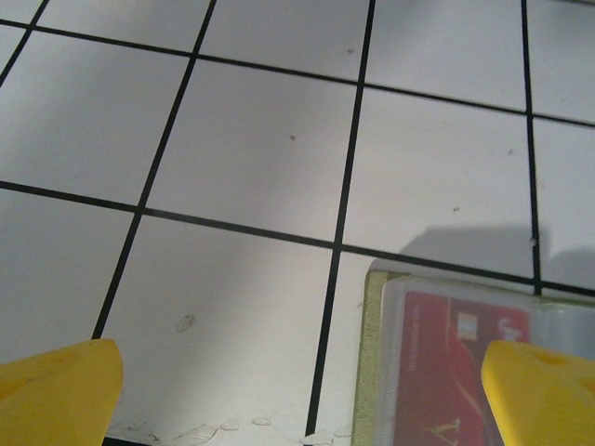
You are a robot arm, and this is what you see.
**Up or down, going by the wrist camera, to point the end effector at the red card at (446, 381)? Reply in plain English.**
In the picture, down.

**How far does the hand have to reach forward to get level with the red card at (446, 381)? Reply in plain English.**
3.9 cm forward.

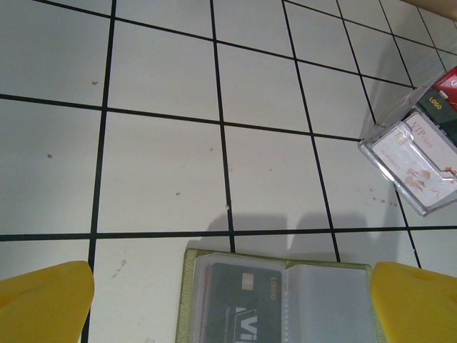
**Up or down, going by the wrist camera, to point the end effector at the dark card? Reply in plain English.**
In the picture, down.

**How far does the hand have to reach forward to get level with the dark card? Reply in plain English.**
6.4 cm forward.

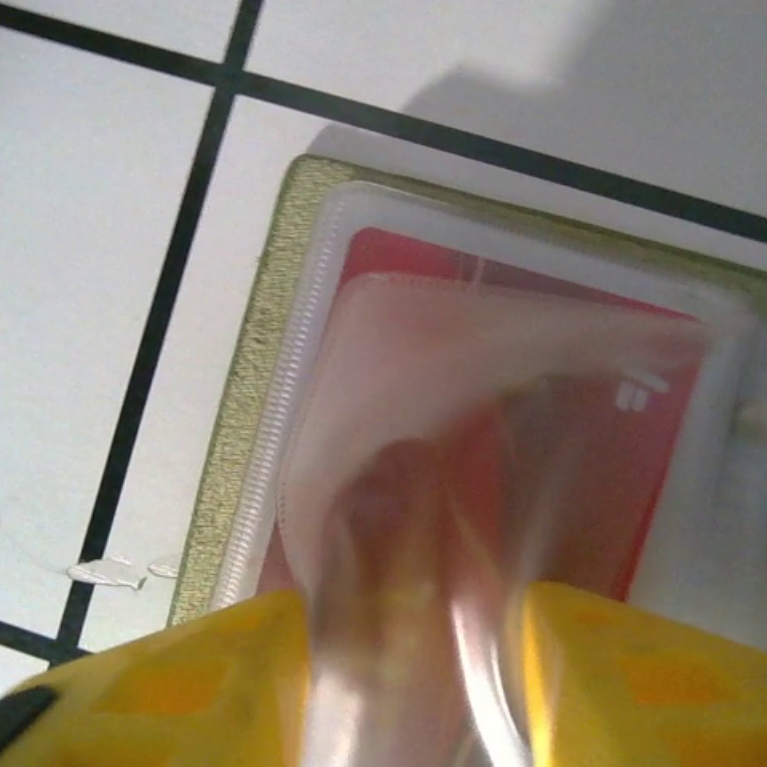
**Up or down, going by the wrist camera, to point the end effector at the holder at (246, 449)? Reply in plain English.**
In the picture, up.

**How far does the hand have to reach forward to get level with the red card at (608, 480)? Reply in plain English.**
1.4 cm forward.

